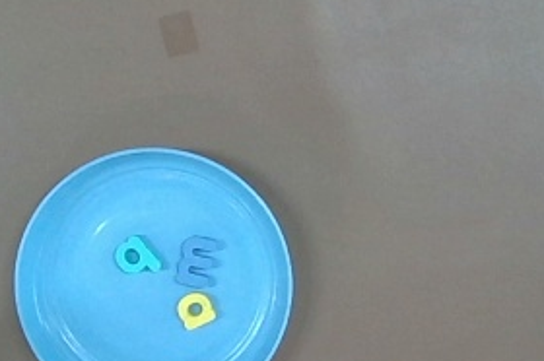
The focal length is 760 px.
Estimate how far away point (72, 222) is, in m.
0.548
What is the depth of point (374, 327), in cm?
57.1
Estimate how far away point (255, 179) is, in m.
0.560
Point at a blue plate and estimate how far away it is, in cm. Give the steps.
Location: (152, 262)
Endpoints: (16, 284), (292, 284)
Size in the image = 292 − 16 = 276 px
Physical size ≈ 19.7 cm
Distance from the camera = focal length × physical size / size in the image = 760 × 19.7 / 276 = 54.2 cm
